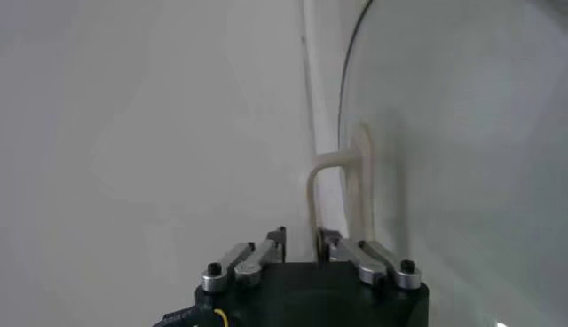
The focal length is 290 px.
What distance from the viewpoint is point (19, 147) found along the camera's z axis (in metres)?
0.478

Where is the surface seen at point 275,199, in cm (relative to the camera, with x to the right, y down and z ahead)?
(-2.1, 6.3, 55.3)

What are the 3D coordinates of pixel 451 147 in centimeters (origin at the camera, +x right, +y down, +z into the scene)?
(8.2, -1.0, 14.5)

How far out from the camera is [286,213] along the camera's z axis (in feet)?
1.849

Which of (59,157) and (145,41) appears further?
(59,157)

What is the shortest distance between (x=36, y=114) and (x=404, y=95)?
1.831 ft

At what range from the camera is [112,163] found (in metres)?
0.502

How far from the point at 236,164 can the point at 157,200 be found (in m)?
0.159

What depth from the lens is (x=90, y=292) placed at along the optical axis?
56.7 cm

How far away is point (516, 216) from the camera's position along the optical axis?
11.3cm

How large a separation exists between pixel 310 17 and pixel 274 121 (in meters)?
0.173

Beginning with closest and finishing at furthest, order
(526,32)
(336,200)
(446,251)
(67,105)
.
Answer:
(526,32) < (446,251) < (336,200) < (67,105)

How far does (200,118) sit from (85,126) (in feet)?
0.617

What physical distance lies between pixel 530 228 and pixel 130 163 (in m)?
0.539

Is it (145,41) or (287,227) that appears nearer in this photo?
(145,41)

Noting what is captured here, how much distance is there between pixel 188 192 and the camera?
1.742ft

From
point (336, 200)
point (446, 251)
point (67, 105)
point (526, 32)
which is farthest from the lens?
point (67, 105)

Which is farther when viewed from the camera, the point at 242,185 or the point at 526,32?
the point at 242,185

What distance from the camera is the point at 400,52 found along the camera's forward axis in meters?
0.177

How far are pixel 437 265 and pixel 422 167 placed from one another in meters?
0.059

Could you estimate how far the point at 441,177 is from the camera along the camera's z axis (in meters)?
0.156

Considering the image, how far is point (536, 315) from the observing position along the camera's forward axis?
110 millimetres

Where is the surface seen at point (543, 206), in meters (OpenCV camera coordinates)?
(0.090, 0.014, 0.101)
